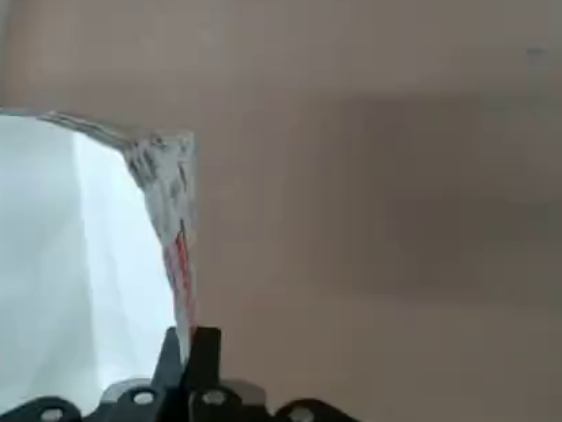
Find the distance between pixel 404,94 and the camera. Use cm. I'd estimate 34.6 centimetres.
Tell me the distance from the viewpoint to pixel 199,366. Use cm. The depth is 12.7 centimetres.
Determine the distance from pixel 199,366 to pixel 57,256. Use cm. Around 7.8 centimetres, point to point.
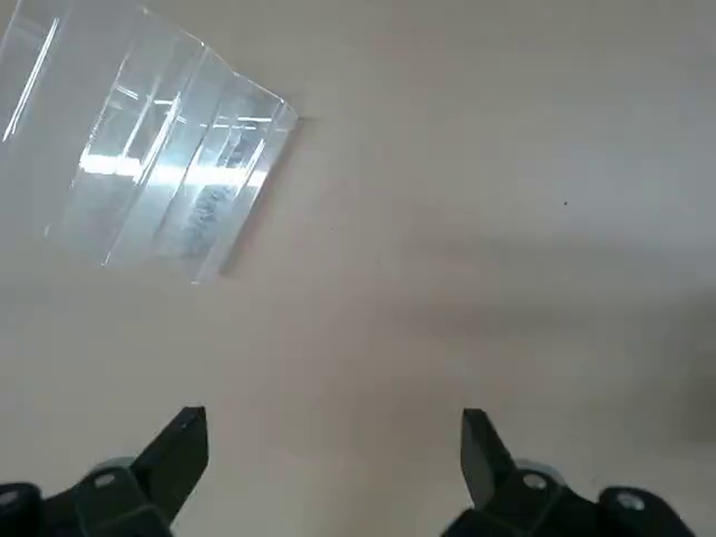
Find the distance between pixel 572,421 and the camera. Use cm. I'd estimate 59.3 centimetres.
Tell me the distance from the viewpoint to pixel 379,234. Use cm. The depth is 56.5 centimetres.
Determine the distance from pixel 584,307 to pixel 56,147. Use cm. Around 71.7 centimetres, point to point.
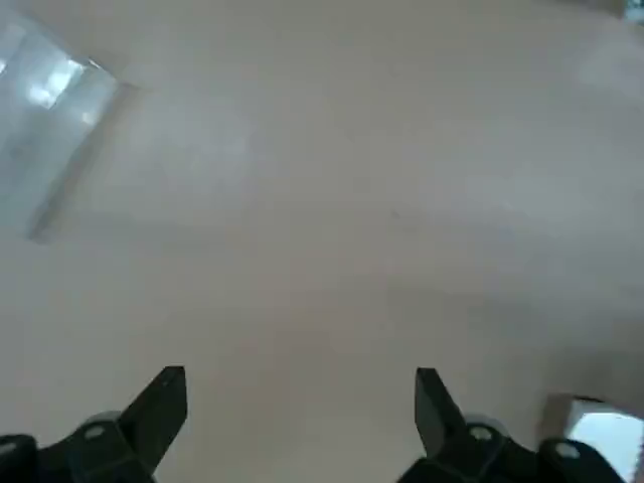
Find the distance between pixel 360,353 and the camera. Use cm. I'd estimate 50.9 centimetres.
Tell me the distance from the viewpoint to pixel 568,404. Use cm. The depth is 51.7 centimetres.
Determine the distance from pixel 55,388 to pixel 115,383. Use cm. Around 8.2 centimetres, point to point.
